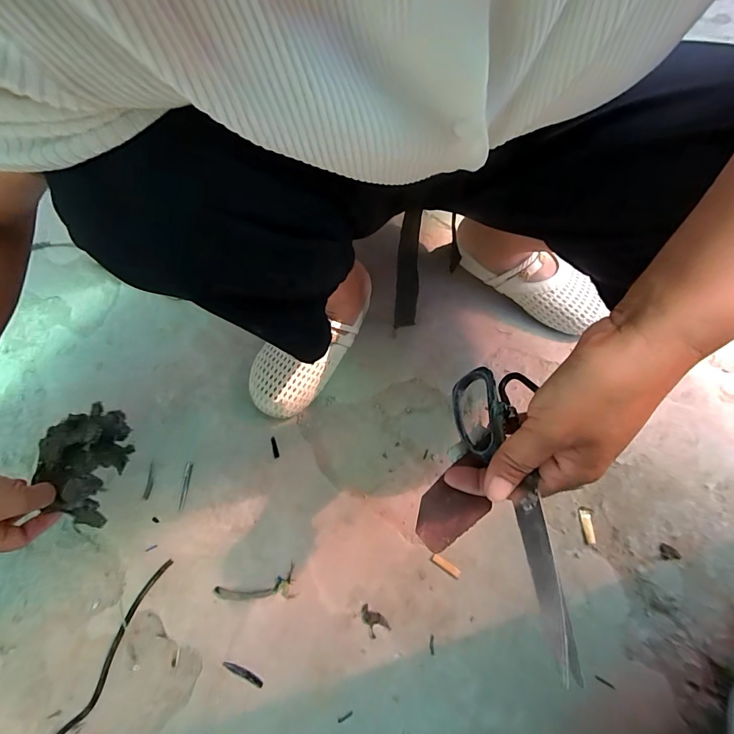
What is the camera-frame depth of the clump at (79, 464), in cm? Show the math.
Edge pixels: (101, 403), (58, 512)
Actual size across the view ≈ 12.0 cm
Size in the image = √((101 - 58)² + (512 - 403)²) = 117 px
Focal length ≈ 400 px
Distance from the camera = focal length × actual size / size in the image = 400 × 12.0 / 117 = 41.0 cm
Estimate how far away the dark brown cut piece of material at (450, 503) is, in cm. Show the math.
Edge pixels: (415, 530), (481, 465)
Actual size across the view ≈ 6.3 cm
Size in the image = √((481 - 415)² + (530 - 465)²) = 93 px
Distance from the camera = focal length × actual size / size in the image = 400 × 6.3 / 93 = 27.1 cm
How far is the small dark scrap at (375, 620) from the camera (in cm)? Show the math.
Edge pixels: (361, 607), (375, 637)
Actual size across the view ≈ 3.7 cm
Size in the image = √((375 - 361)² + (637 - 607)²) = 33 px
Distance from the camera = focal length × actual size / size in the image = 400 × 3.7 / 33 = 44.8 cm
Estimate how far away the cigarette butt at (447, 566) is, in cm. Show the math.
Edge pixels: (431, 555), (460, 576)
Actual size across the view ≈ 4.1 cm
Size in the image = √((460 - 431)² + (576 - 555)²) = 36 px
Distance from the camera = focal length × actual size / size in the image = 400 × 4.1 / 36 = 45.6 cm
